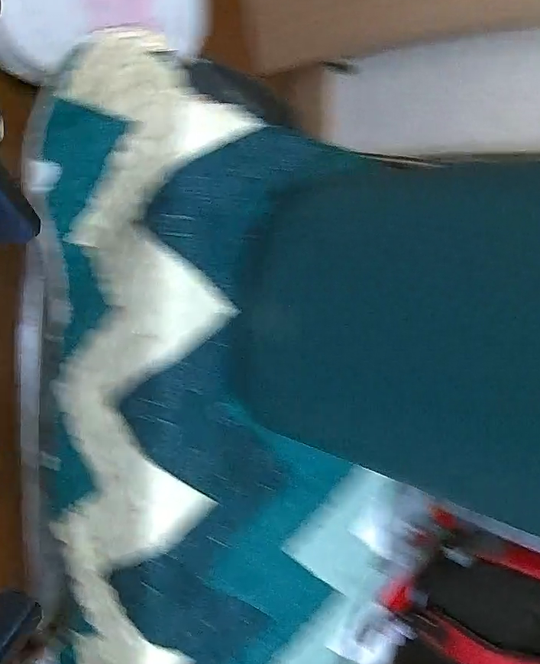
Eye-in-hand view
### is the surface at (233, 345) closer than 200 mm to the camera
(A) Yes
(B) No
B

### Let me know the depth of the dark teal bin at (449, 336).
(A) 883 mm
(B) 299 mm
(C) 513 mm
B

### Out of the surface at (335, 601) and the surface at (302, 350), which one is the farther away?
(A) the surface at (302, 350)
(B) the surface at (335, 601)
B

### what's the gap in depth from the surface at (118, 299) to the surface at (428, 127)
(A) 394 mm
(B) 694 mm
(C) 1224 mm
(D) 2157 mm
A

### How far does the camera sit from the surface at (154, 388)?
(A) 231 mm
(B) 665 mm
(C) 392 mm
C

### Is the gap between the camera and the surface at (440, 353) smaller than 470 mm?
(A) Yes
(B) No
A

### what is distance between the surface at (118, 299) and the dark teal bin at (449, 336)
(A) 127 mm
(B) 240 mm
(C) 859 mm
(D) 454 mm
B

